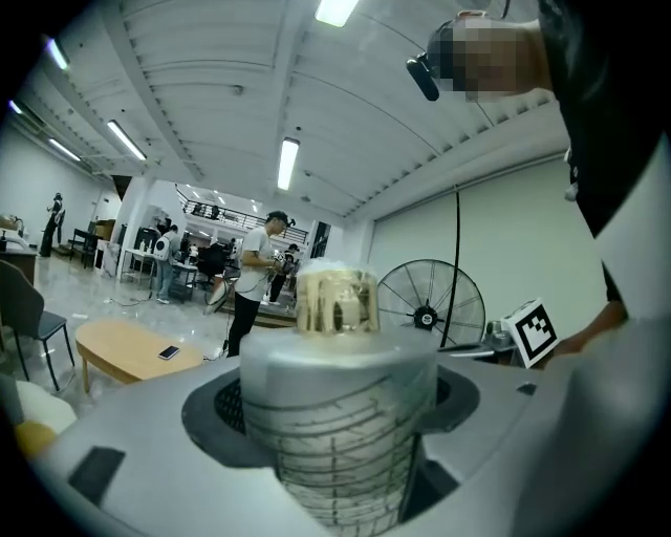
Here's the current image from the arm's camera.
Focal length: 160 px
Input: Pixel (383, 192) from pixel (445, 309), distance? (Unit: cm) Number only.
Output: 239.3
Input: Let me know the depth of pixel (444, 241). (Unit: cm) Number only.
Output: 168.5
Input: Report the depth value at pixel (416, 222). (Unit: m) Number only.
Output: 2.153
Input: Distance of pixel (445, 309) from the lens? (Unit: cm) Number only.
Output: 87.8
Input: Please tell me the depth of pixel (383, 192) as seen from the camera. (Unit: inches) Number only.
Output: 102.7
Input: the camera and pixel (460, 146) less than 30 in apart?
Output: no
